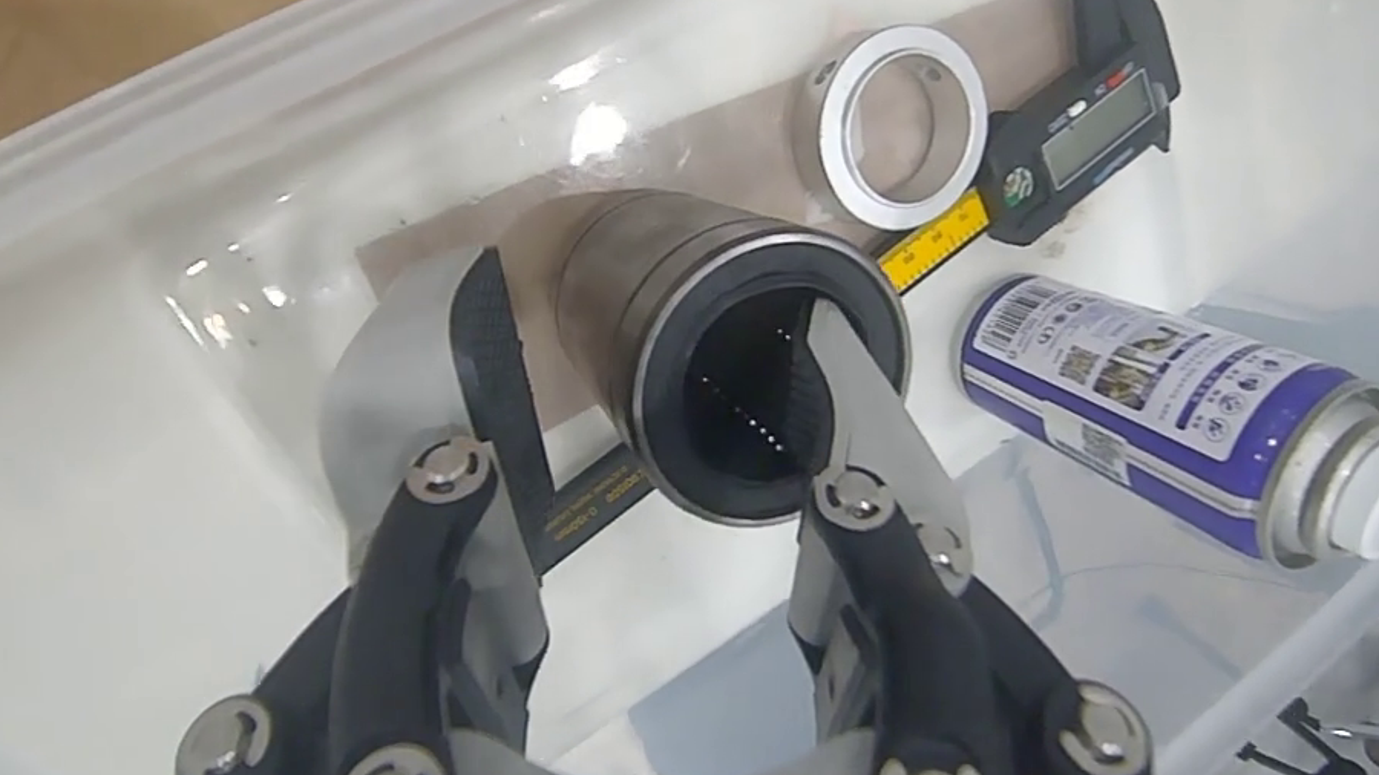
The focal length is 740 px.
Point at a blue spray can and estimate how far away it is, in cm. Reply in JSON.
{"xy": [1149, 420], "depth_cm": 16.0}
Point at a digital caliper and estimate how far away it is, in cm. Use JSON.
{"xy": [1085, 114], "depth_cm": 19.7}
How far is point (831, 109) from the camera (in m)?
0.174
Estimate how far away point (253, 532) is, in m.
0.169
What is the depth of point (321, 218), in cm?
15.7
